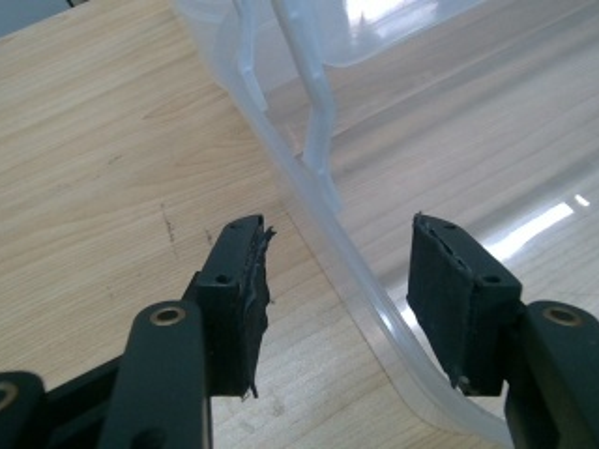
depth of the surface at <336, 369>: 19.3 centimetres.
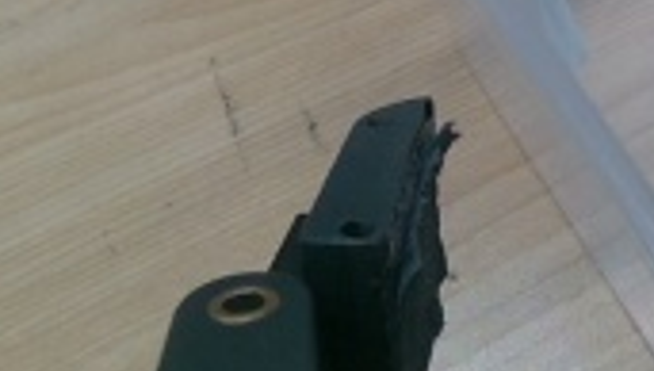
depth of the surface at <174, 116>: 25.7 centimetres.
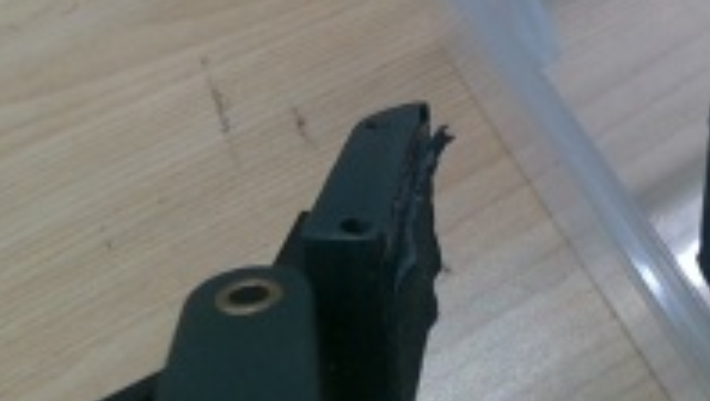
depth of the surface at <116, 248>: 23.6 centimetres.
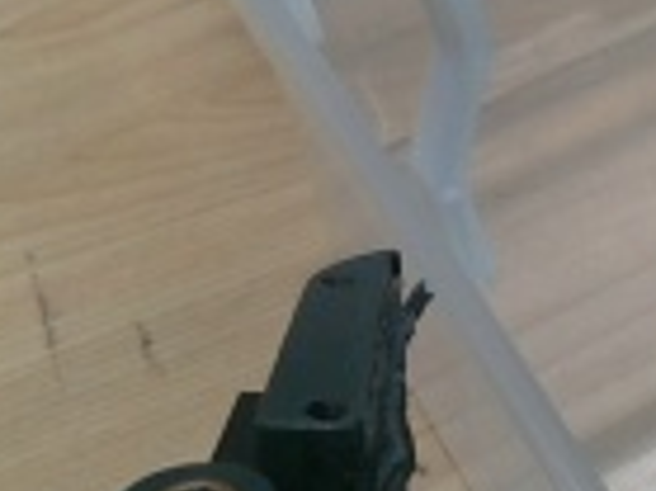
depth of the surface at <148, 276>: 25.8 centimetres.
